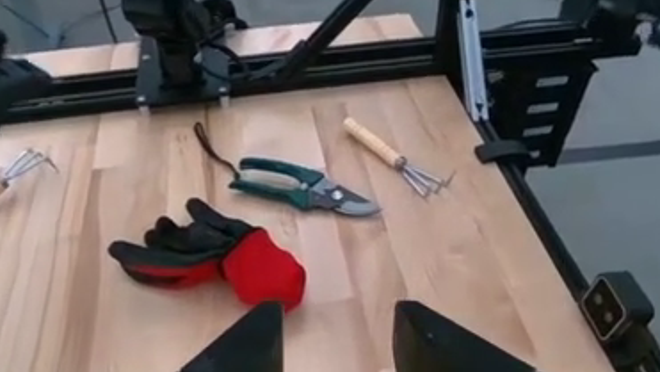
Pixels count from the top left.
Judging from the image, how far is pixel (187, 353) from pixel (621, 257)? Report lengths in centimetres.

154.8 centimetres.

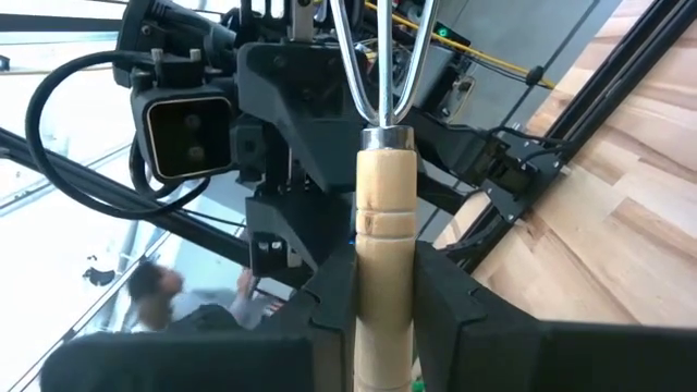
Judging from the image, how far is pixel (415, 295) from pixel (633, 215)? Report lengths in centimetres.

44.7 centimetres.

